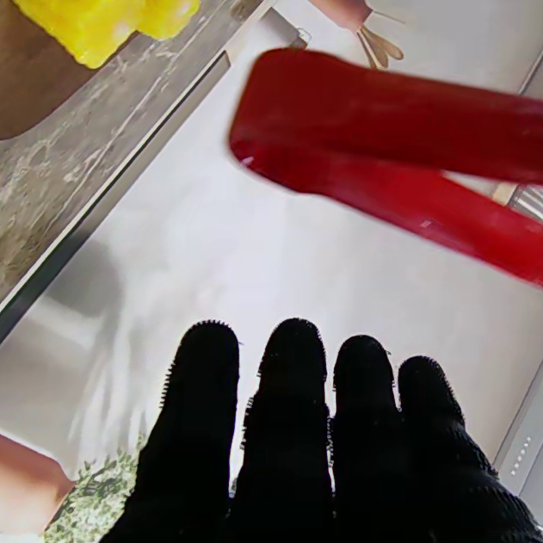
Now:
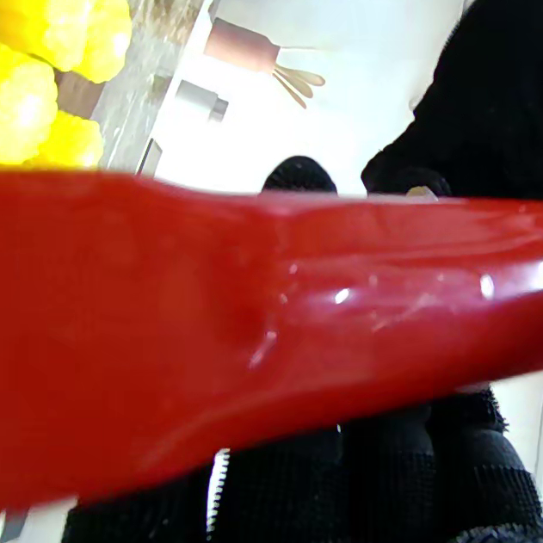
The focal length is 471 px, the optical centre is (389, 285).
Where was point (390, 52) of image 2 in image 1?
[472, 52]
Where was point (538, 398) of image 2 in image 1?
[505, 424]
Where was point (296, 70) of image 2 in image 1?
[380, 37]
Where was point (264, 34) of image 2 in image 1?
out of view
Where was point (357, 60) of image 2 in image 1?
[439, 49]
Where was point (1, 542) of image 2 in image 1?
out of view
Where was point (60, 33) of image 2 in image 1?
out of view
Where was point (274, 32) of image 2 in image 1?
out of view
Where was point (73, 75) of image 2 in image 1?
out of view
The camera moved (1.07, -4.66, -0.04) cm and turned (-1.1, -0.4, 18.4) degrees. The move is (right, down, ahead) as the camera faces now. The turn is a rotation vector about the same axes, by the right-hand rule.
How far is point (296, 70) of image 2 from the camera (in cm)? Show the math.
Same point in image 1: (380, 37)
Lens distortion: small
Corrected for the turn = (380, 37) rotated by (1.1, 0.4, -18.4) degrees = (303, 41)
Shift in y = 41 - 70 = -29 px
Pixels from centre = 41 - 285 = -244 px
Depth = (focal length × move down - pixels from centre × move ahead) / shift = (471 × (-4.66) - (-244) × (-0.04)) / (-29) = (-2194.86 - 9.76) / (-29) = -2204.62 / (-29) = 76.0 cm
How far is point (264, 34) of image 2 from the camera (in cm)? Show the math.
Same point in image 1: out of view, so can't triangulate
Depth by eye ≈ 74.5 cm
